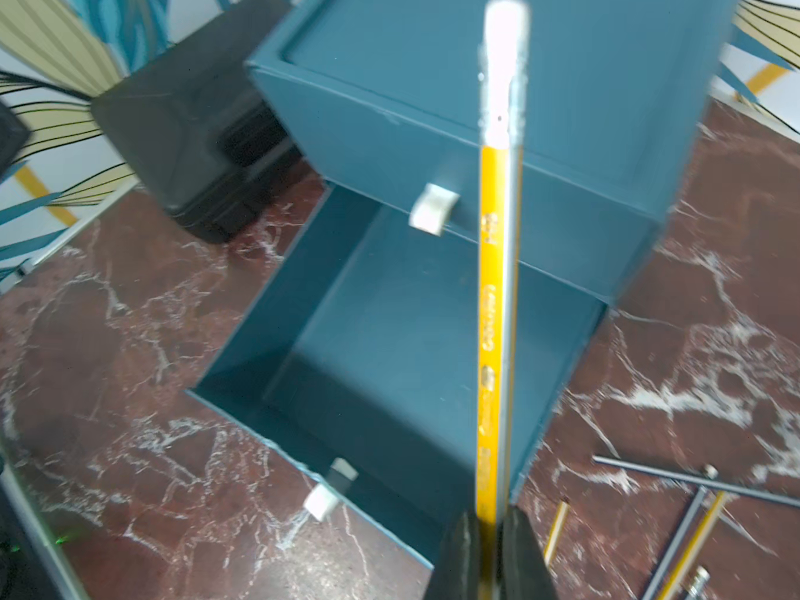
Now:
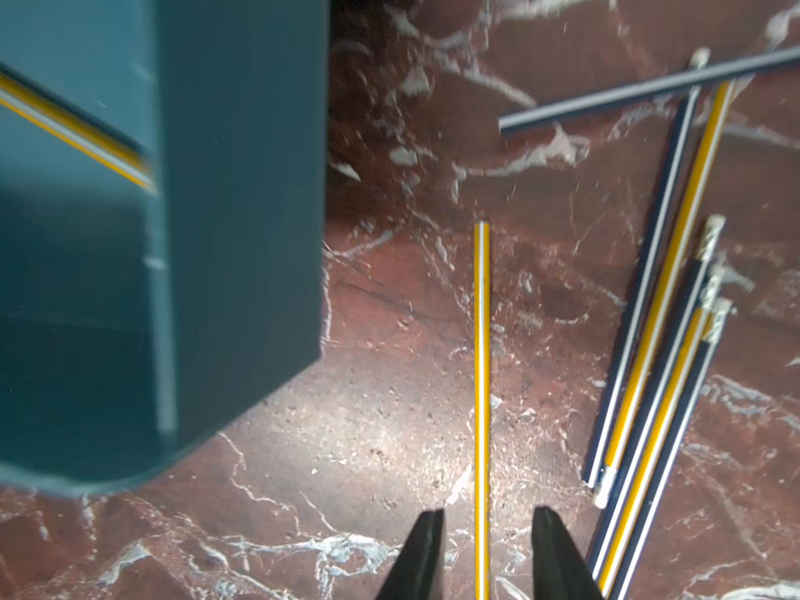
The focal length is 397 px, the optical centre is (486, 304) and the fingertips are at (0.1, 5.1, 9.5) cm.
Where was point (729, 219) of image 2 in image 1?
[711, 574]
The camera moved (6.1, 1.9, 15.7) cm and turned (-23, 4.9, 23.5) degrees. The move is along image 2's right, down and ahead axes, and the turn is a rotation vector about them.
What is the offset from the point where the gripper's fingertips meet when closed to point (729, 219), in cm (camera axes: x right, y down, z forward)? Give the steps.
Same point in image 1: (711, 574)
Lens distortion: small, but non-square pixels can throw off triangulation
Depth by eye ≈ 18.2 cm
Right of the camera ≈ 11.2 cm
Down from the camera ≈ -3.6 cm
From the fingertips = (right, down, depth) − fingertips = (11.2, -3.6, 18.2) − (0.1, 5.1, 9.5) = (11.1, -8.7, 8.7) cm
Between the fingers? no
